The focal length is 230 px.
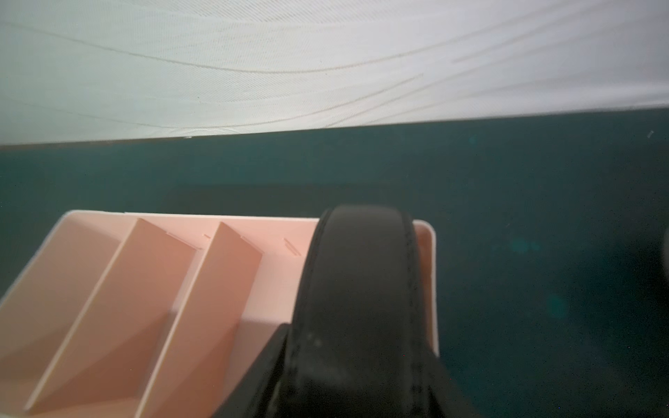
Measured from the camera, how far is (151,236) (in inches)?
7.56

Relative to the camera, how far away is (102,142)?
0.375 metres

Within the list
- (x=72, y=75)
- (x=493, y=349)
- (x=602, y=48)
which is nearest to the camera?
(x=493, y=349)

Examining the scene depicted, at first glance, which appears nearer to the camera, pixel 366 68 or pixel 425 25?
pixel 425 25

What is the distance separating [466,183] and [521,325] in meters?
0.117

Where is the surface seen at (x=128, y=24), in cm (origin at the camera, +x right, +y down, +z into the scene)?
(-21.8, -17.8, 24.5)

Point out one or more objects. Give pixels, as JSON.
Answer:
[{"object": "coiled belt", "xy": [355, 275]}]

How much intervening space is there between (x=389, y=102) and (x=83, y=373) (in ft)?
1.085

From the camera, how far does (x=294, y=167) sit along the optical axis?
0.276 meters

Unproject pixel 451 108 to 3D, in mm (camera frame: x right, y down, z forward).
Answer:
(131, -104, 266)

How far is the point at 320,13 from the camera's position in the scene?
215 millimetres

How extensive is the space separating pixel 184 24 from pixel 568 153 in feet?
1.301

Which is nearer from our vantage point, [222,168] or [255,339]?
[255,339]

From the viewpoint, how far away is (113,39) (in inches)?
10.20

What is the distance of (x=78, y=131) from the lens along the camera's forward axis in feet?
1.218

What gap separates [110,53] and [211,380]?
1.137 ft

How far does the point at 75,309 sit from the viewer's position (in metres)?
0.194

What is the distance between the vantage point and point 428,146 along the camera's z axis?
258 millimetres
